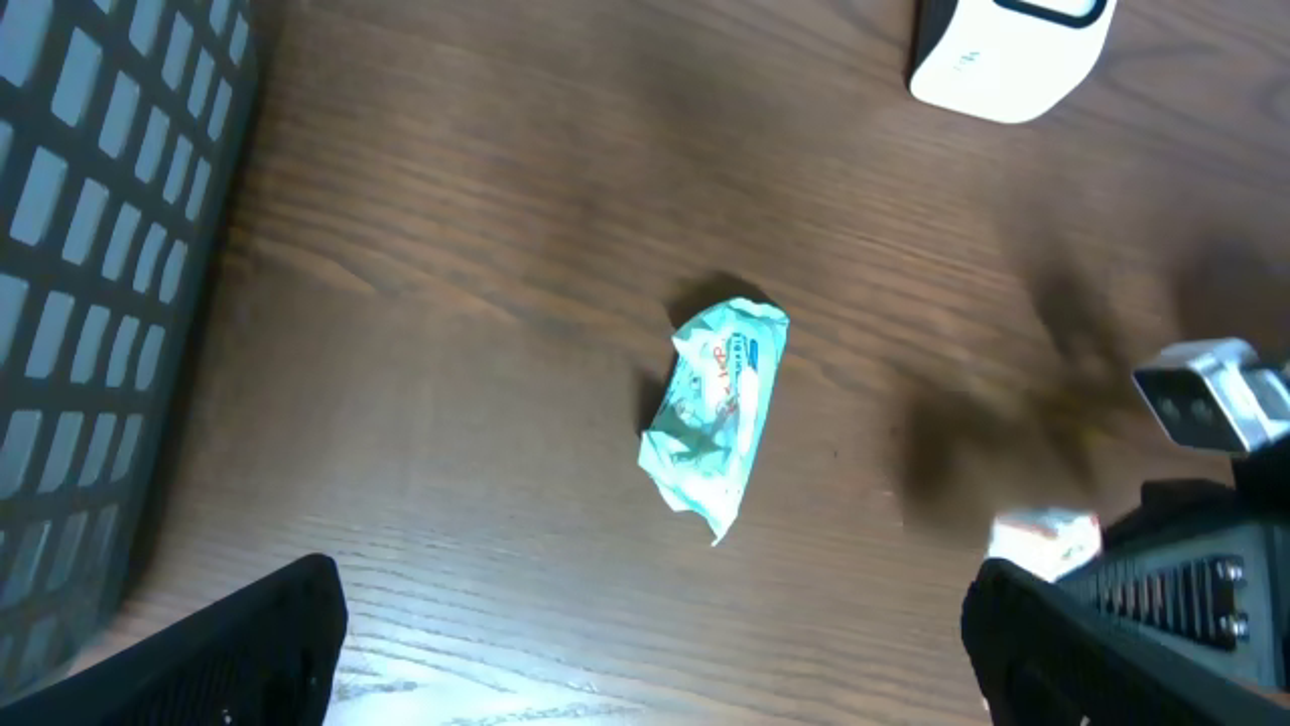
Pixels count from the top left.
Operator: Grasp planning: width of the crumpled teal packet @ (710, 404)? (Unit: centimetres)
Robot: About 5.1 cm.
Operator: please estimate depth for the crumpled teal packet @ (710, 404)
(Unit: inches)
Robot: Somewhere near 12.9 in.
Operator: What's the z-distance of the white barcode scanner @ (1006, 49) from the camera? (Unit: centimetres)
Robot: The depth is 35.5 cm.
